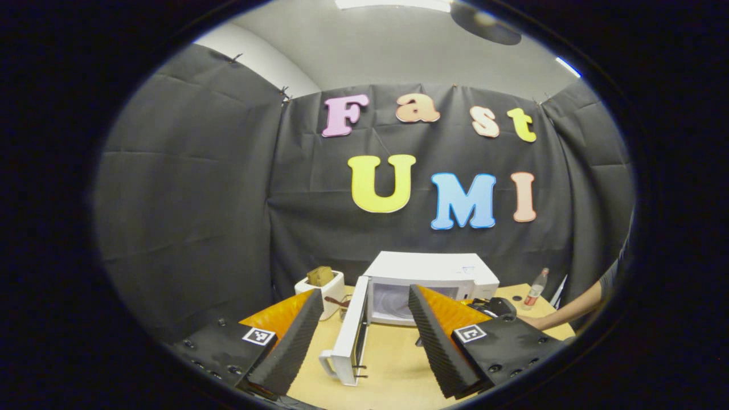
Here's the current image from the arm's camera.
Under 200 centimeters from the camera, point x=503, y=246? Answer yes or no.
yes
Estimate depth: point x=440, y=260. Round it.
approx. 63 centimeters
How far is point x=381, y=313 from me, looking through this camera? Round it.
approx. 61 centimeters
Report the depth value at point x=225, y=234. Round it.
approx. 67 centimeters
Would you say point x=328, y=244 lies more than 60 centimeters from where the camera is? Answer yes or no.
yes
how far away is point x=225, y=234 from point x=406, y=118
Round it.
approx. 118 centimeters
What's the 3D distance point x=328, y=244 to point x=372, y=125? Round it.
approx. 79 centimeters
